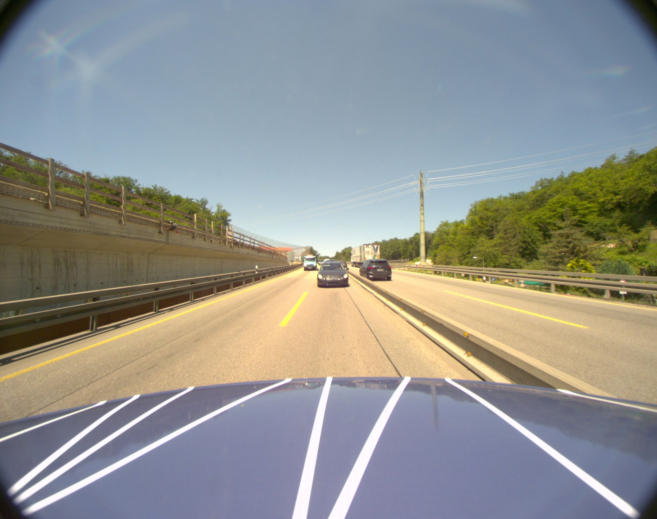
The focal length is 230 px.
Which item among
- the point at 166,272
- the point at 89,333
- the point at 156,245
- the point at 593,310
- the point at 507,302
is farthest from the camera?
the point at 166,272

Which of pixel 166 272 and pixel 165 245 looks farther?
pixel 166 272

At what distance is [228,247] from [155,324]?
54.6ft

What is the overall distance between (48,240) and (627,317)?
17981 mm

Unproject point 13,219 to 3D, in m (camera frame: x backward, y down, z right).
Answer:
(-6.80, -1.27, -9.33)

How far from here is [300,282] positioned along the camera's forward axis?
57.4 ft

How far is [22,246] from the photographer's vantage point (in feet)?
25.2

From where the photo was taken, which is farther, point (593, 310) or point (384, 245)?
point (384, 245)

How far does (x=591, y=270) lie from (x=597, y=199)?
177 feet

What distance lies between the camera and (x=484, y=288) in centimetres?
1217

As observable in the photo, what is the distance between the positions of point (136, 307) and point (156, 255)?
30.0 feet

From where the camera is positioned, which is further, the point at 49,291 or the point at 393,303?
the point at 49,291

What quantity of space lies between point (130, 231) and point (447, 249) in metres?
84.6

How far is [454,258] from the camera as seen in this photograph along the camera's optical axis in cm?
7426

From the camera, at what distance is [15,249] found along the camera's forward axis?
7.58m

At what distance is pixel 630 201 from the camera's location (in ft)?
161

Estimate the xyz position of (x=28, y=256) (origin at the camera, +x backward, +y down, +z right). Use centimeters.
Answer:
(-796, -19, -1040)

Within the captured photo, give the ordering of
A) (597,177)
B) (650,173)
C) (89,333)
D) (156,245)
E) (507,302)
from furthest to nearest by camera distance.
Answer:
(597,177) → (650,173) → (156,245) → (507,302) → (89,333)

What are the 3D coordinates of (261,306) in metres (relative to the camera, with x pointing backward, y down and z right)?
(-8.63, 1.66, -2.54)

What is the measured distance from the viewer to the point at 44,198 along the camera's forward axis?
7.48 m

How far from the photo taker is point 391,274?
47.1ft

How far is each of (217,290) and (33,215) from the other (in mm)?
7195

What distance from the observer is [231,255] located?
23.4 metres
